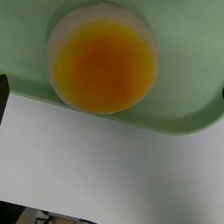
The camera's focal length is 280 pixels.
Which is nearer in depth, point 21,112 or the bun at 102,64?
The bun at 102,64.
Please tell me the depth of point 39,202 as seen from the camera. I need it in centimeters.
27.5 centimeters.
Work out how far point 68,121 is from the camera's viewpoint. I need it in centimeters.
21.6 centimeters.
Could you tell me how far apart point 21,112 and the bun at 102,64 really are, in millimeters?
99 millimeters.
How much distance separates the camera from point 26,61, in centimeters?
18.4 centimeters.
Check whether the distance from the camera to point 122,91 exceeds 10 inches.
No.
